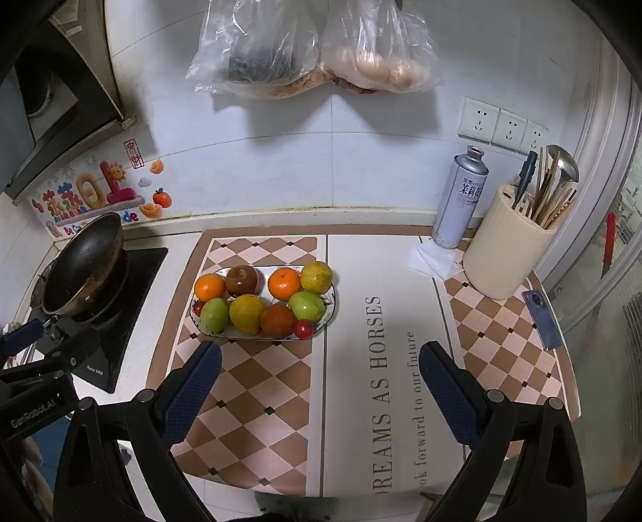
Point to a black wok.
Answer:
(86,266)

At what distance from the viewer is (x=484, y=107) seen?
1.080ft

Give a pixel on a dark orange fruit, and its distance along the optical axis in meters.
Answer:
(277, 320), 0.369 meters

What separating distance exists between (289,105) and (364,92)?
0.138 metres

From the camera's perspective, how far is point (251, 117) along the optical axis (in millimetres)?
395

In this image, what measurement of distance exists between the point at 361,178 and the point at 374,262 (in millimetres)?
185

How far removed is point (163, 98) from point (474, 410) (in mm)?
605

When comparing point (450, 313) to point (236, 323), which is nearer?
point (236, 323)

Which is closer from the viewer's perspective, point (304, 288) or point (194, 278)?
point (304, 288)

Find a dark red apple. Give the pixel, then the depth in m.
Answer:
(241, 280), 0.423 m

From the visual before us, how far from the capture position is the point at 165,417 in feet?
0.198

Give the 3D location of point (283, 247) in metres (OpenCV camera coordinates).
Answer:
(-0.082, -0.057, 0.555)

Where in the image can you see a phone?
[541,319]

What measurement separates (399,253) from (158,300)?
1.821 feet

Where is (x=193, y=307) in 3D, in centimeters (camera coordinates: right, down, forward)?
(-23.4, 6.5, 41.6)

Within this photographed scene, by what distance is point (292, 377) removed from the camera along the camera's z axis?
37.2 centimetres

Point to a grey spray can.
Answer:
(461, 197)

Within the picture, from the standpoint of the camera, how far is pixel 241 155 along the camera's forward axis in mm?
462

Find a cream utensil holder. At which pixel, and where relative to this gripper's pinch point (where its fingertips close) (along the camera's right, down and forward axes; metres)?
(505, 249), offset (0.339, -0.079, 0.228)

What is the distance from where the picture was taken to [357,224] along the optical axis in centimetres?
59.5

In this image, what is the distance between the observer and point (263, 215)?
577 millimetres

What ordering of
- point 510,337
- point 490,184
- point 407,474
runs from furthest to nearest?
point 490,184, point 510,337, point 407,474

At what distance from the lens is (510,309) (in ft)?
1.372
